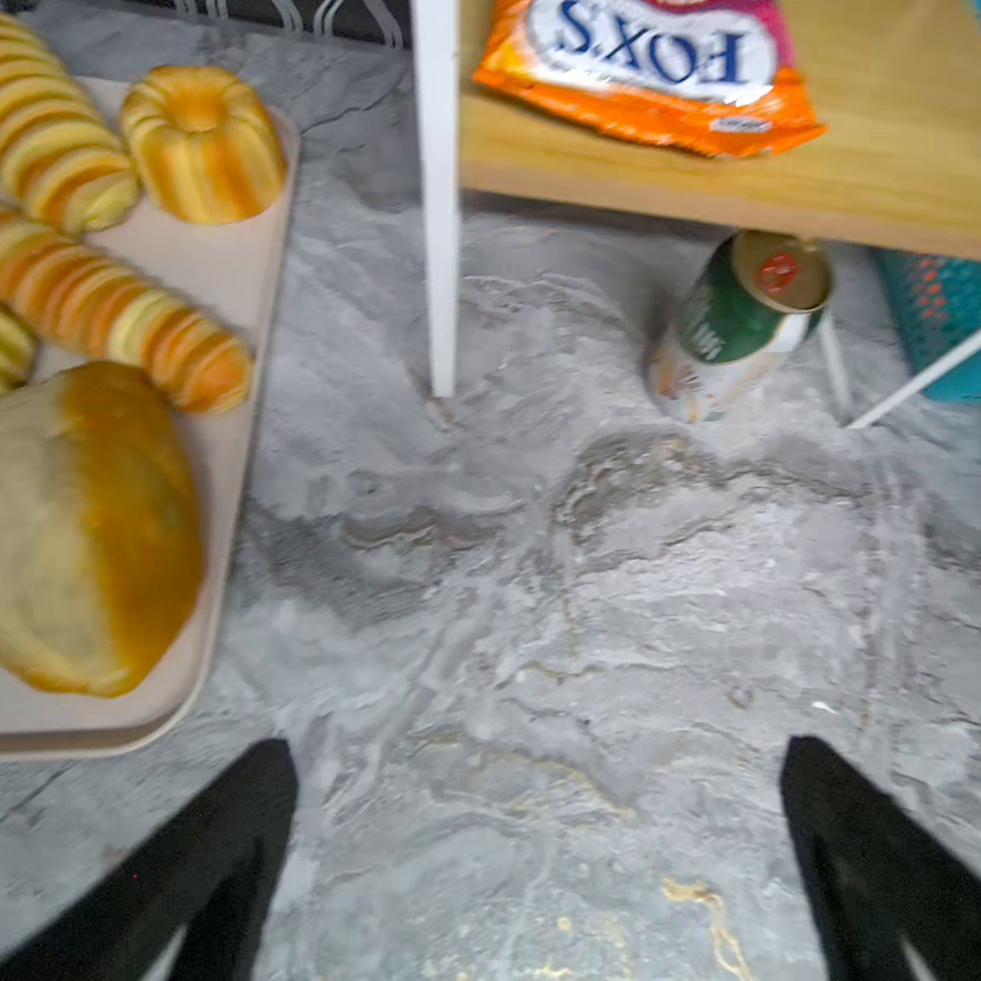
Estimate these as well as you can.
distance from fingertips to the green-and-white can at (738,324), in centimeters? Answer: ~23.6 cm
